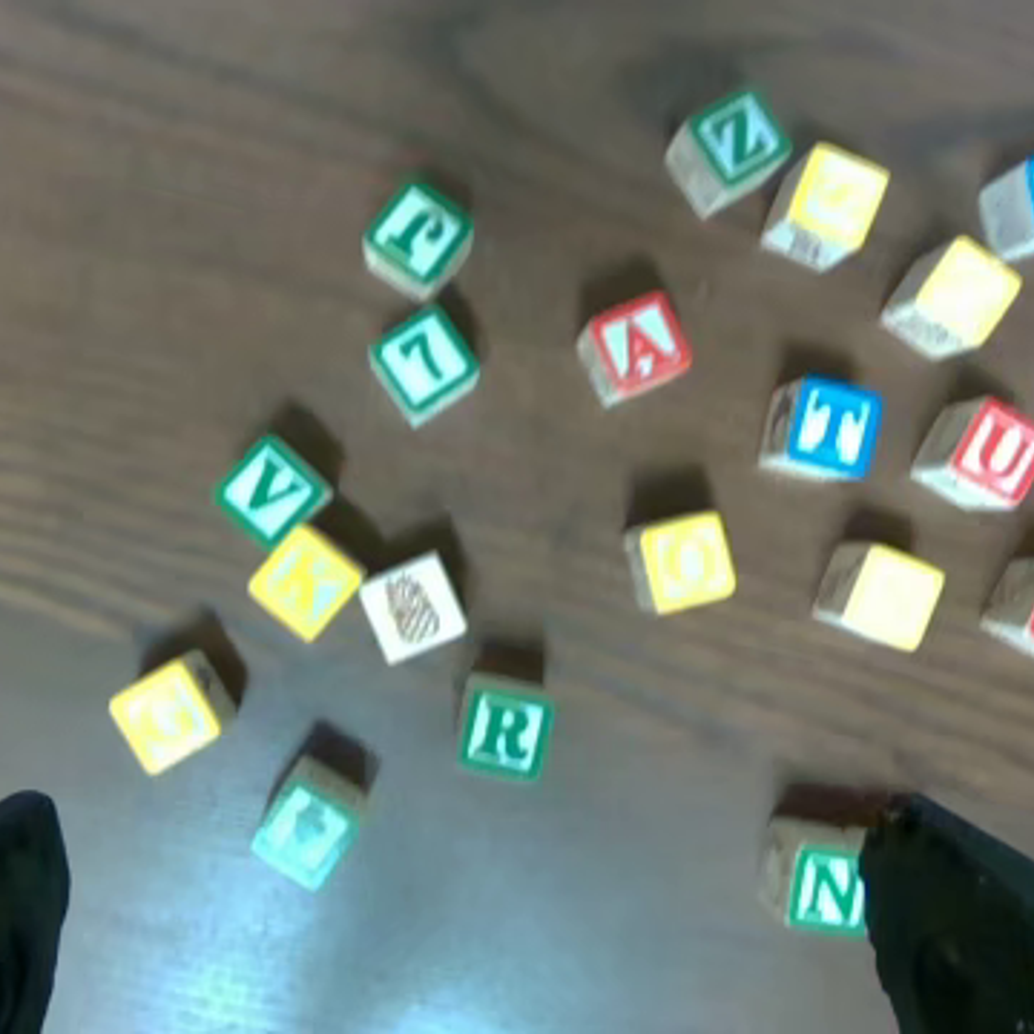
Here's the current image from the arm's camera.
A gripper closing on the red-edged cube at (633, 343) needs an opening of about 36 millimetres.
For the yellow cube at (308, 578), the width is 29 millimetres.
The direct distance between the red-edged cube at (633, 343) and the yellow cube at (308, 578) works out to 143 millimetres.
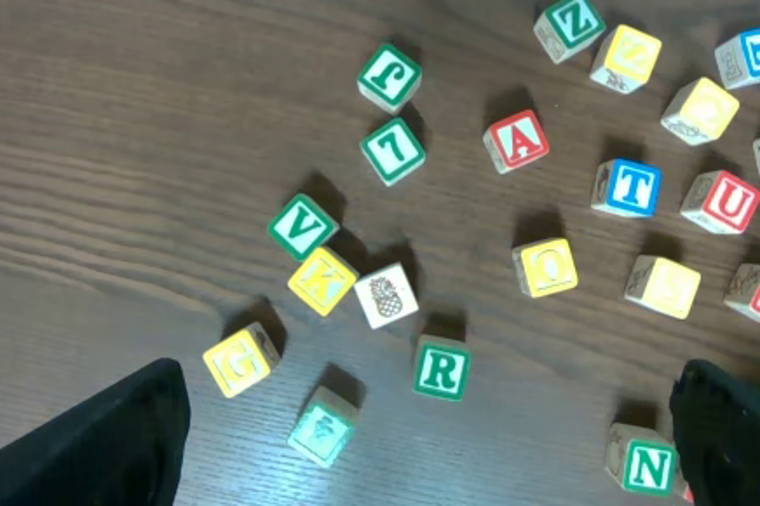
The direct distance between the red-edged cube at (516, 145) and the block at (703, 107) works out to 122 millimetres.
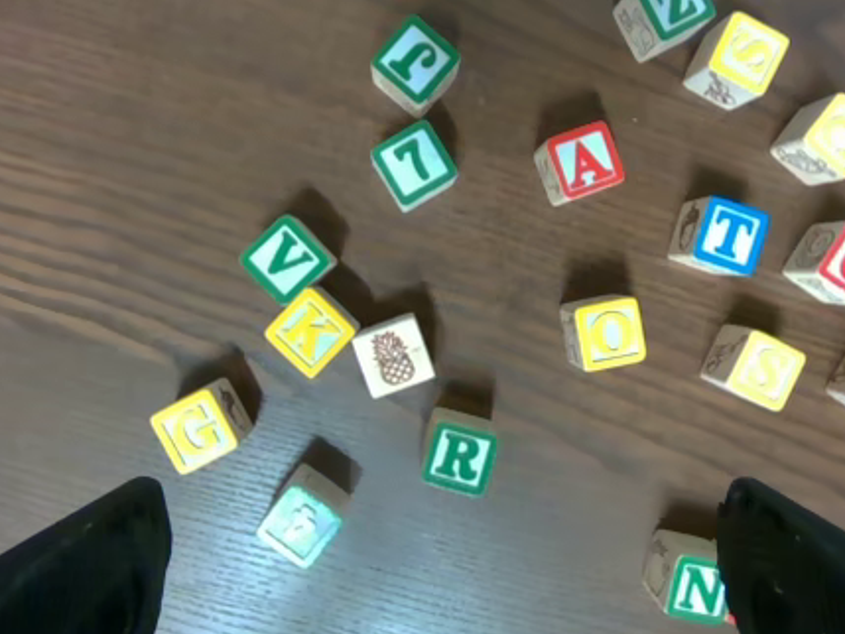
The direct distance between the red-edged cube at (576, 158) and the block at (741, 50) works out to 92 millimetres.
